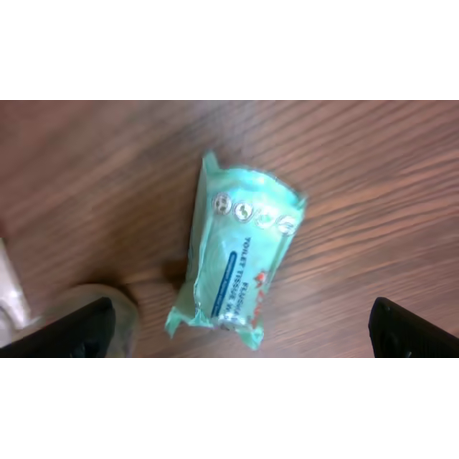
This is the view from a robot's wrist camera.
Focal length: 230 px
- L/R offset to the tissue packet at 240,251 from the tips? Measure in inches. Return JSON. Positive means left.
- {"left_in": -0.3}
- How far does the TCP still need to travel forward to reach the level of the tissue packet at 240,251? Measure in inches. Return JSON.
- {"result_in": 2.2}
